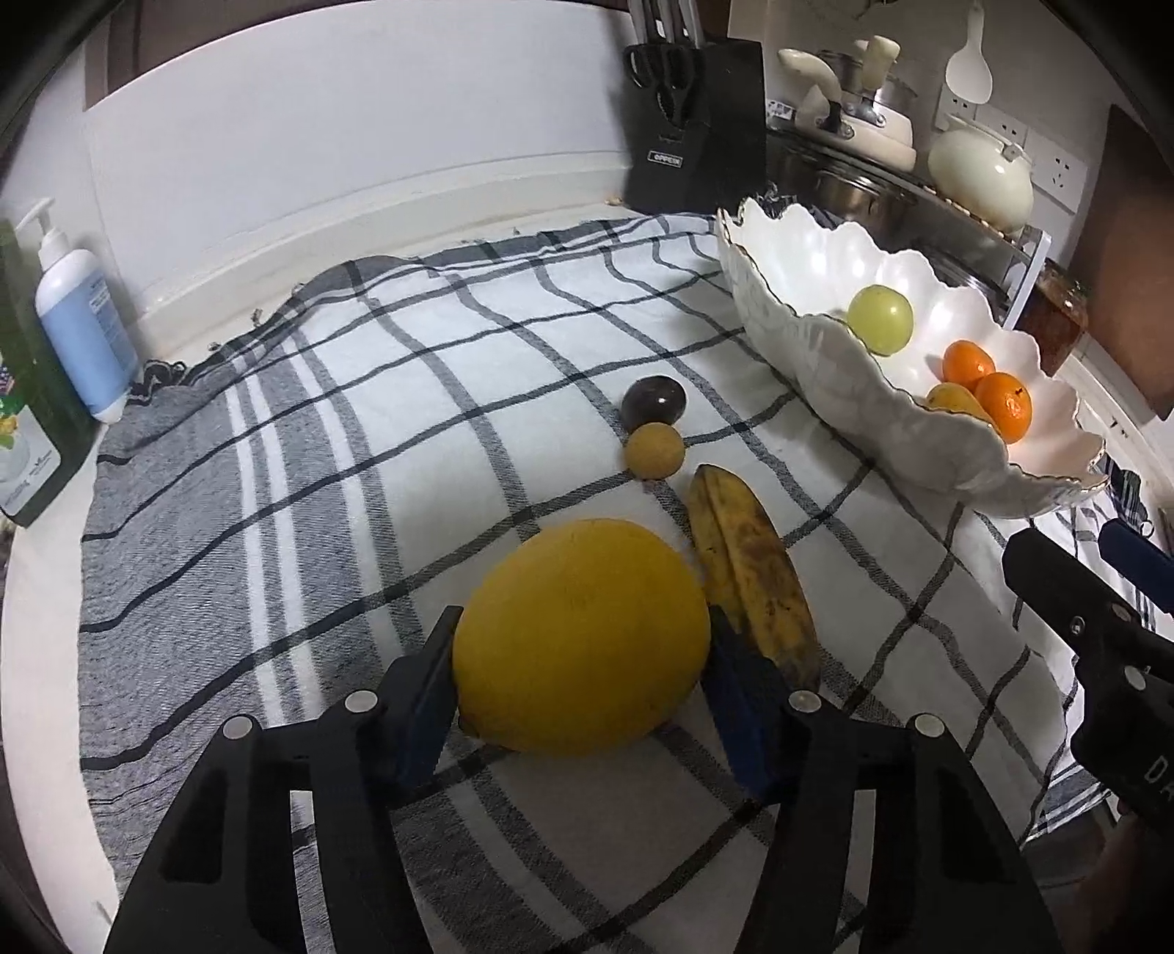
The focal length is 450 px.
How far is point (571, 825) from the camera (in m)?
0.099
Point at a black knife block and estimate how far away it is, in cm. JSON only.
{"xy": [703, 164], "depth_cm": 34.1}
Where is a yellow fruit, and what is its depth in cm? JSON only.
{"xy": [580, 641], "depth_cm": 8.0}
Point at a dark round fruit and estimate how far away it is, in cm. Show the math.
Position in the image: (654, 398)
Edges: (620, 409), (686, 395)
Apparent span = sqrt((686 - 620)^2 + (409 - 395)^2) = 67 px
True span ≈ 2.9 cm
Distance from the camera = focal length * true span / apparent span = 450 * 2.9 / 67 = 19.5 cm
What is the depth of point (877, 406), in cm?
14.1
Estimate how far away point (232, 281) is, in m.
0.248
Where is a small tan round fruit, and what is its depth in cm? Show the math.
Position in the image: (654, 452)
Edges: (624, 451), (684, 451)
Apparent span = 684 - 624 = 60 px
True span ≈ 2.3 cm
Distance from the camera = focal length * true span / apparent span = 450 * 2.3 / 60 = 17.2 cm
